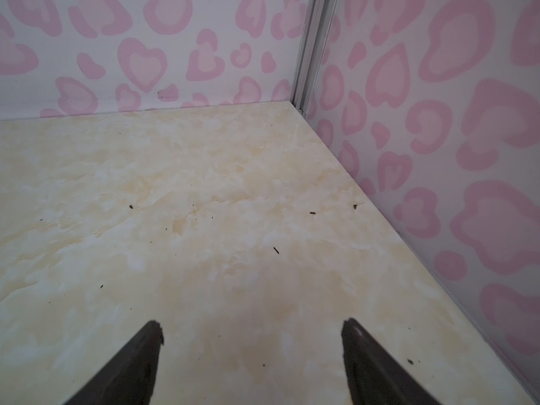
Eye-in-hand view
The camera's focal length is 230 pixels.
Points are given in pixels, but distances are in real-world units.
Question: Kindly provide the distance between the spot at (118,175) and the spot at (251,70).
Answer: Just about 30.2 centimeters.

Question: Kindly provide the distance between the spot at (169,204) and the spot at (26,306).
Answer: Just about 14.2 centimeters.

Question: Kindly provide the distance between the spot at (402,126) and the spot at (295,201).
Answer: Just about 17.6 centimeters.

